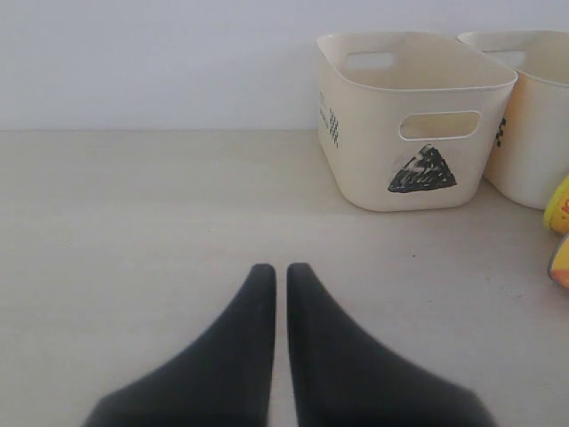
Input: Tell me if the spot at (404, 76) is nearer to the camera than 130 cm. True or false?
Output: true
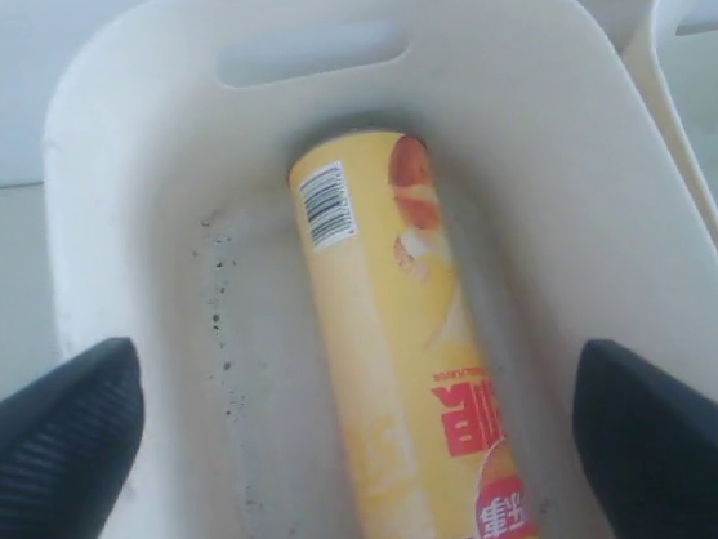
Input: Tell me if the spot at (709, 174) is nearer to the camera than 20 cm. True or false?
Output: false
